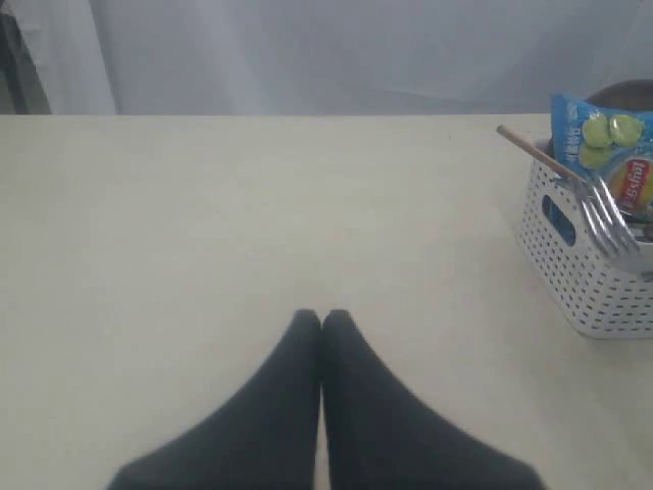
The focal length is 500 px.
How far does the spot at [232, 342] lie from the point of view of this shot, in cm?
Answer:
34.7 cm
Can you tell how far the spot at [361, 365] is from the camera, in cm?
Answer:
8.6 cm
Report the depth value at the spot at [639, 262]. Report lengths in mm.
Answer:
315 mm
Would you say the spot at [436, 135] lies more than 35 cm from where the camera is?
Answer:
Yep
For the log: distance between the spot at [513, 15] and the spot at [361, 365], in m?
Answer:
0.784 m
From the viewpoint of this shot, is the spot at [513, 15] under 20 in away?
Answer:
Nope
